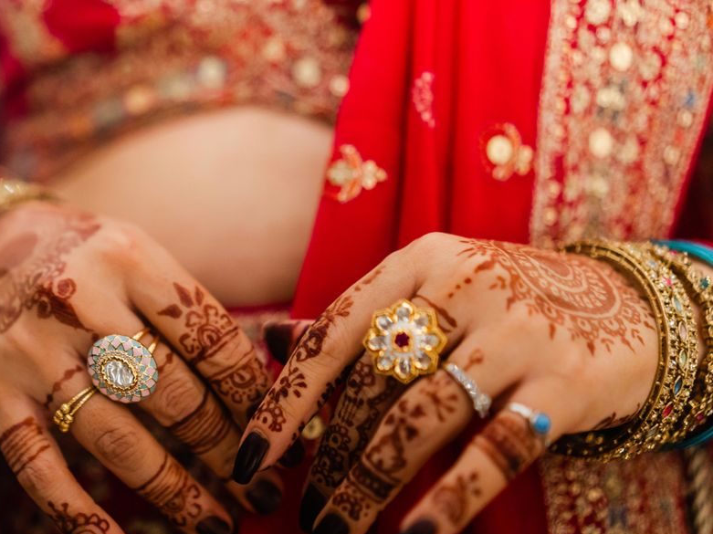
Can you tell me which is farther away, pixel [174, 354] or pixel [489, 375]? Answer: pixel [174, 354]
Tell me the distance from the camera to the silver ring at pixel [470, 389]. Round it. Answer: 11 in
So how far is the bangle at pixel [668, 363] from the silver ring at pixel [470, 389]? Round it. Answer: 3 in
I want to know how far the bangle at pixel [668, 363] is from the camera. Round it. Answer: 12 in
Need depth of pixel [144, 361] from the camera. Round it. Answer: 13 in
